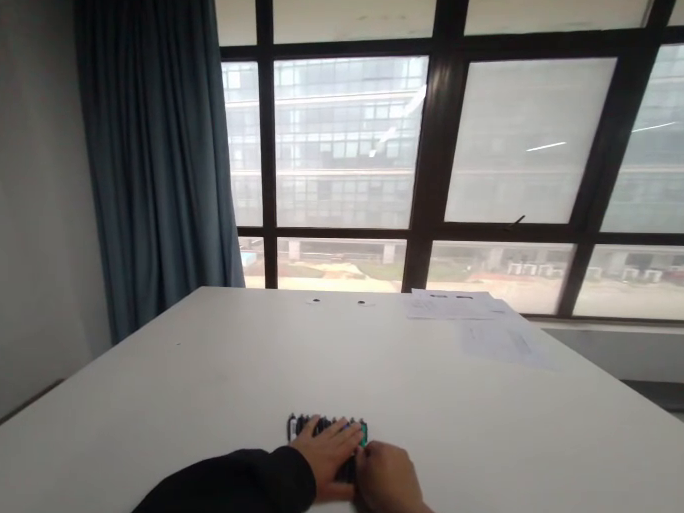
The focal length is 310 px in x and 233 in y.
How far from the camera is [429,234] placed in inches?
67.65

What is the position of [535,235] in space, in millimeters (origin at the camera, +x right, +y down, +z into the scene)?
(1001, -149, 1795)

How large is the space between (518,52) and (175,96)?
1577mm

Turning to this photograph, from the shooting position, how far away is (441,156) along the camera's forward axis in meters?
1.599

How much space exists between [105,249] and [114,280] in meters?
0.228

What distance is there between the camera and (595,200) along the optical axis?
169.6 centimetres

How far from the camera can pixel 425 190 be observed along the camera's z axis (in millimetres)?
1637

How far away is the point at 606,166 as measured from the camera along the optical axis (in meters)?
1.621

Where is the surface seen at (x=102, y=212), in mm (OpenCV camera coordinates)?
(-1192, -289, 1410)

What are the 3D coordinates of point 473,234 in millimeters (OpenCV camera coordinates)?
(674, -151, 1746)

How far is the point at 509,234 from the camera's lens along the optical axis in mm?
1774

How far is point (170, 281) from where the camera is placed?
155.6 cm

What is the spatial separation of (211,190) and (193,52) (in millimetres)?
798

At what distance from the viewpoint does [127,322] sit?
156.3cm

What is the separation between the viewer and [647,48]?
1.482 metres
